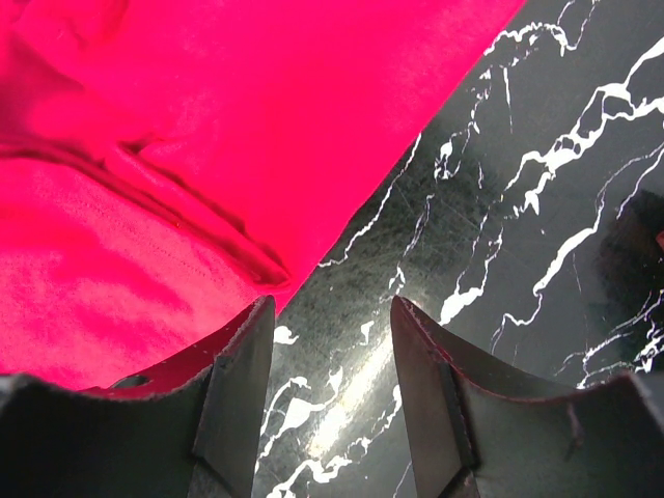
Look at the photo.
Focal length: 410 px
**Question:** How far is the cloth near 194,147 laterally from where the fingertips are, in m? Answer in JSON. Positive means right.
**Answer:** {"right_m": -0.062}

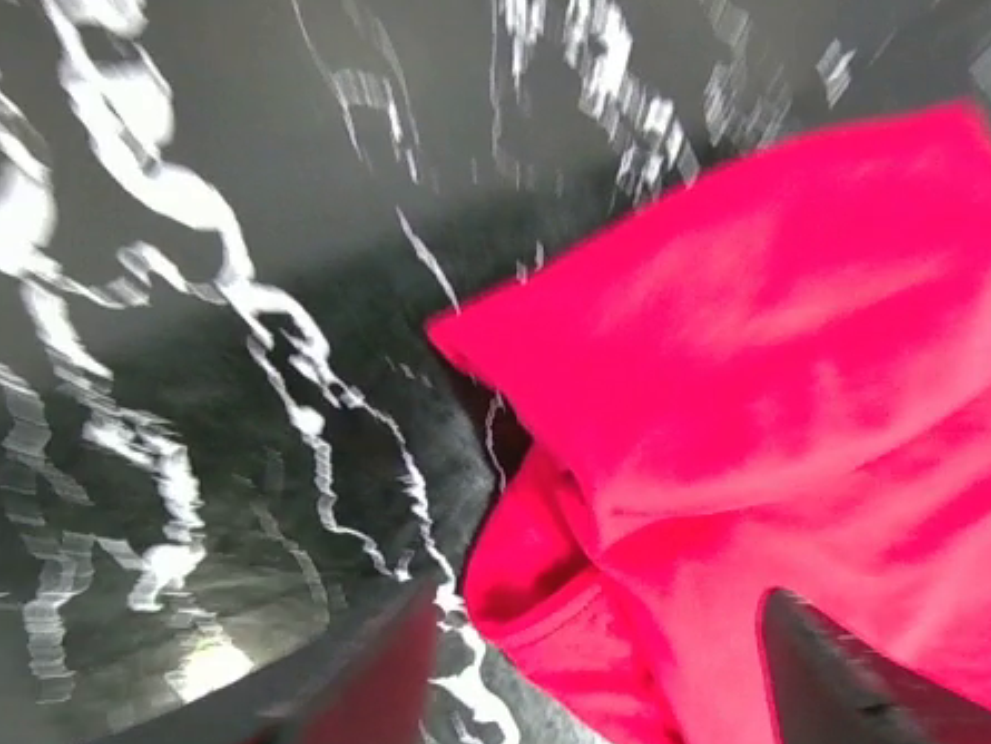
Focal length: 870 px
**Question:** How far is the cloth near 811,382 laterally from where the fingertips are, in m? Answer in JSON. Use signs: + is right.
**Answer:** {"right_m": 0.060}

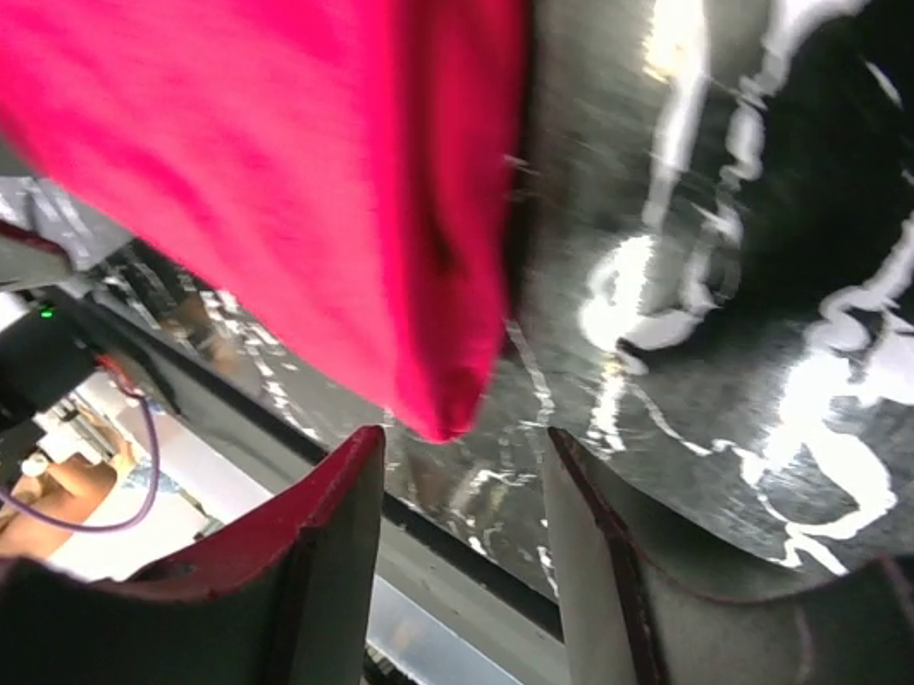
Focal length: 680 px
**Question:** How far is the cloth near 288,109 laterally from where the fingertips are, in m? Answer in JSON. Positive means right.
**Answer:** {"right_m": -0.028}

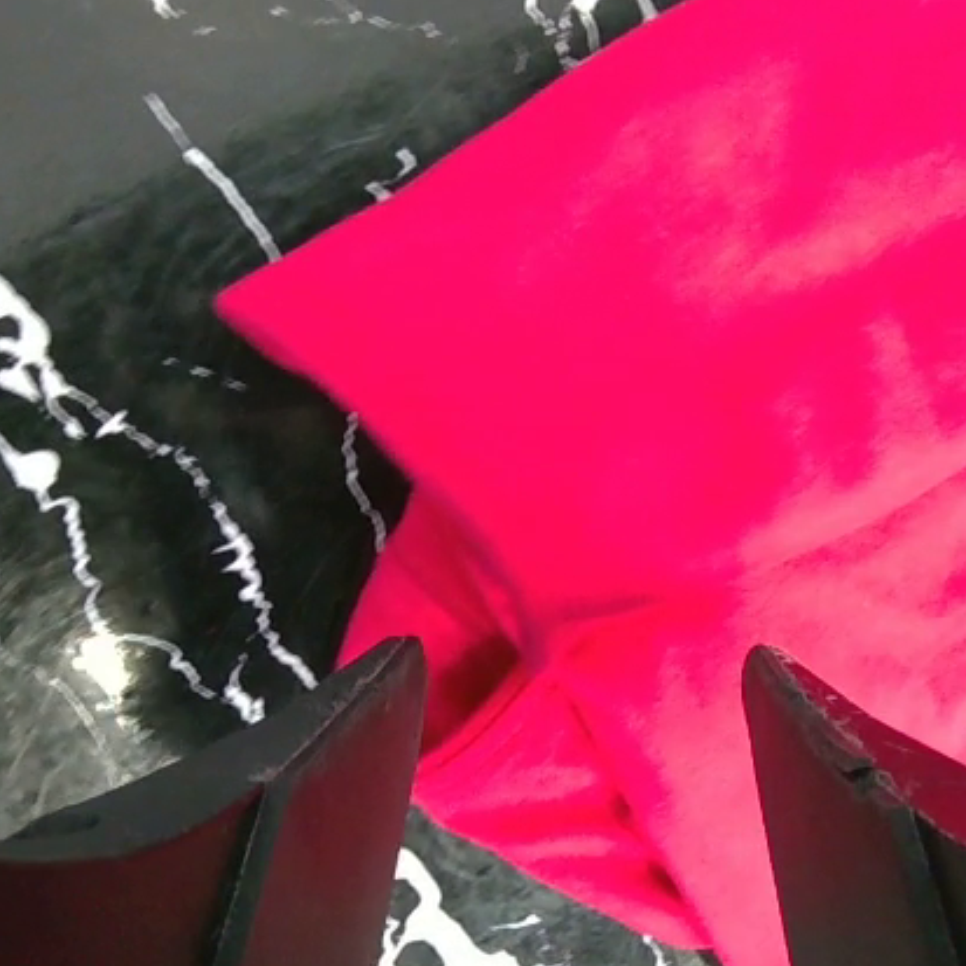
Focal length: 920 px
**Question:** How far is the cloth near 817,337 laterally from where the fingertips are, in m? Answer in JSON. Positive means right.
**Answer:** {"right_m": 0.041}

